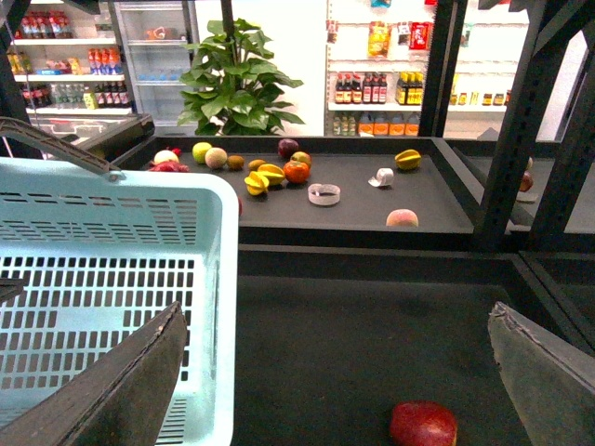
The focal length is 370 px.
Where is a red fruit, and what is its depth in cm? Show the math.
Position in the image: (423, 425)
Endpoints: (390, 423), (456, 423)
Apparent size = 456 - 390 = 66 px
Real size: about 8.6 cm
Distance from the camera = focal length * real size / apparent size = 370 * 8.6 / 66 = 48.2 cm
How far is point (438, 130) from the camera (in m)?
1.747
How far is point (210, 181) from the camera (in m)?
0.396
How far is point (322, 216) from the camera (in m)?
1.044
